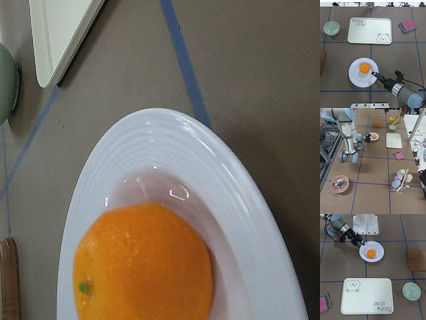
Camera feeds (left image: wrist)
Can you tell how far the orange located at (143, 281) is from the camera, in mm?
205

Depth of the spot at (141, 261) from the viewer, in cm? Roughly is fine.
21

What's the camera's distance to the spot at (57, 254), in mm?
437

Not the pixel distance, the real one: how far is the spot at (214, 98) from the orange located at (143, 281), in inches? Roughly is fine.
4

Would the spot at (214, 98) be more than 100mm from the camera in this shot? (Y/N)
Y.

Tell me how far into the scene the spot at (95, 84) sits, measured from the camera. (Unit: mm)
383

